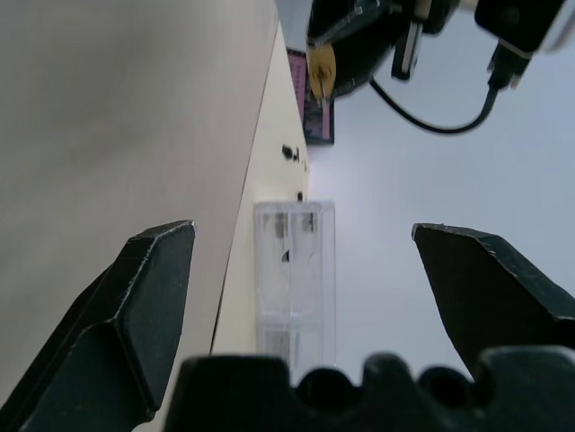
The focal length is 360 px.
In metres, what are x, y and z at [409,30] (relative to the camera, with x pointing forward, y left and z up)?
(0.165, -0.060, 0.087)

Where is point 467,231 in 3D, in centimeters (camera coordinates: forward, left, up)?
(8.3, -4.4, -0.4)

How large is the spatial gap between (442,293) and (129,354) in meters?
0.073

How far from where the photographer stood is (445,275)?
0.288 feet

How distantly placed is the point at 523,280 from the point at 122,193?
182 mm

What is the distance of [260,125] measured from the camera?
1.525ft

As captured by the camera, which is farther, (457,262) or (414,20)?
(414,20)

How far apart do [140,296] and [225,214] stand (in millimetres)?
288

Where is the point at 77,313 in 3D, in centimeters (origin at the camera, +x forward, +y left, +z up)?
(6.0, 3.5, -1.7)

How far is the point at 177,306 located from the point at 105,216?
0.375ft

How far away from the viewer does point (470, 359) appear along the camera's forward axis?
0.077m

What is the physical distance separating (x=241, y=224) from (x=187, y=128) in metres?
0.152

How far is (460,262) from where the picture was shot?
8.0 cm

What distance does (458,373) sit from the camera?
5.3 cm

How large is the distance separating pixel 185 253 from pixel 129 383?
1.53 inches

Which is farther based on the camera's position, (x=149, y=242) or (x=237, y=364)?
(x=149, y=242)

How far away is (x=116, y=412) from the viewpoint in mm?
61

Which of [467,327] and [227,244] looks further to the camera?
[227,244]

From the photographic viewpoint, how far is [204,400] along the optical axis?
4.5 cm

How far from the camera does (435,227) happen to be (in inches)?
3.82

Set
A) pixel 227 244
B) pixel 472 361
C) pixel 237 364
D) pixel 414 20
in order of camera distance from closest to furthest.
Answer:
1. pixel 237 364
2. pixel 472 361
3. pixel 414 20
4. pixel 227 244

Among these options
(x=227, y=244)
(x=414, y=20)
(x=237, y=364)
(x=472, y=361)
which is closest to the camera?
(x=237, y=364)

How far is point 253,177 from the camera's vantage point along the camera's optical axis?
0.429 metres
